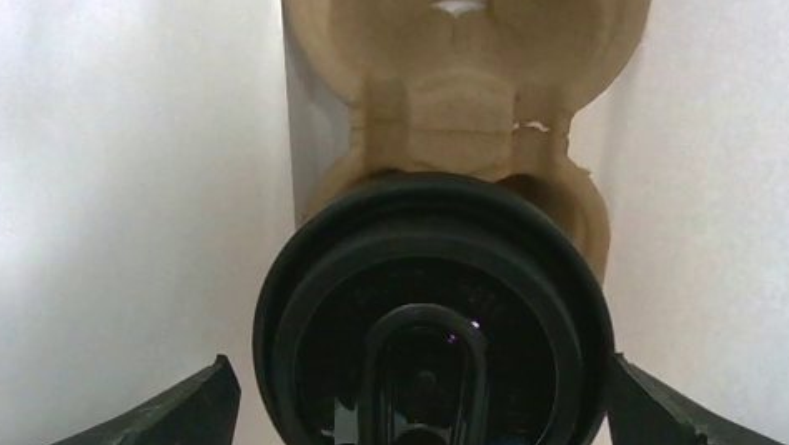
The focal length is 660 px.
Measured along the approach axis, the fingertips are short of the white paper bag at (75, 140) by 3 inches.
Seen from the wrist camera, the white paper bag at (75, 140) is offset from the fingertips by 4 inches left.
